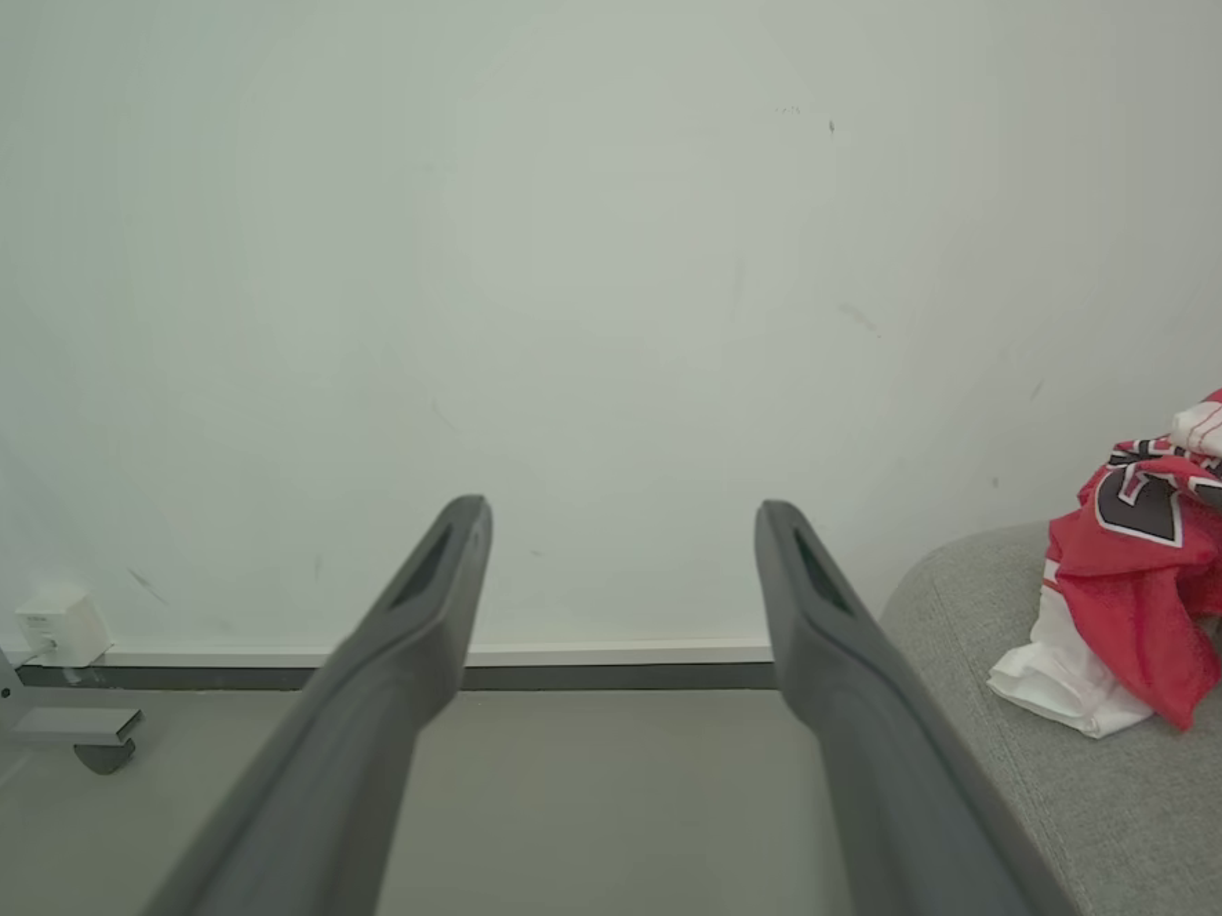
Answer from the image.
The small white box at 59,617 measures 9.5 centimeters across.
